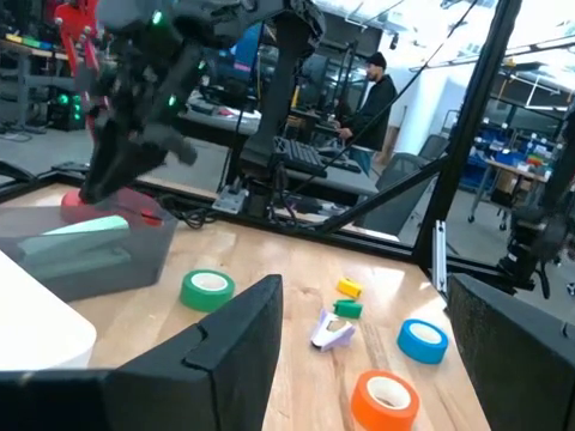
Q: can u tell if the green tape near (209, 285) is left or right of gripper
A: Horizontally, the green tape near (209, 285) is offset from the gripper to the left.
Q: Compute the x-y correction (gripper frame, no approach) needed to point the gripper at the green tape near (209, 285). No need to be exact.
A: The in-plane displacement from the gripper axis to the green tape near (209, 285) amounts to 0.15 metres to the left and 0.18 metres down.
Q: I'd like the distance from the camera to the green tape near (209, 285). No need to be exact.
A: From the viewpoint of this photo, the green tape near (209, 285) is 0.47 metres away.
